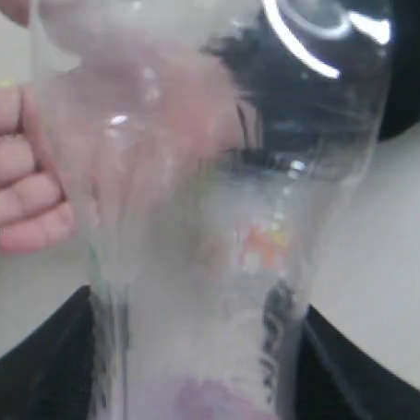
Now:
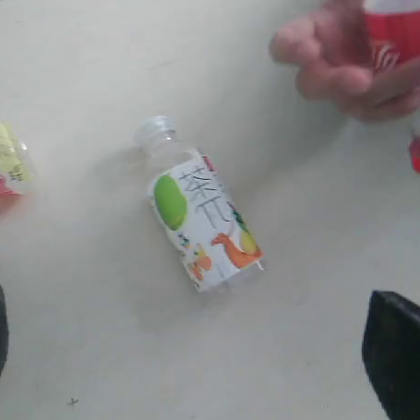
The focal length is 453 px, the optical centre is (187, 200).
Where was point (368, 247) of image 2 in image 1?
out of view
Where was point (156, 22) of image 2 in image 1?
out of view
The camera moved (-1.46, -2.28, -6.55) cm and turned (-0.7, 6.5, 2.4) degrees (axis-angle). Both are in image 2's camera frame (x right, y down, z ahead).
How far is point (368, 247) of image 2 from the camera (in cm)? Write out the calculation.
Same point in image 1: out of view, so can't triangulate
Depth ≈ 50.5 cm
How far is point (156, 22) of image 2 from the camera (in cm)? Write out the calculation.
Same point in image 1: out of view, so can't triangulate
Depth ≈ 52.2 cm
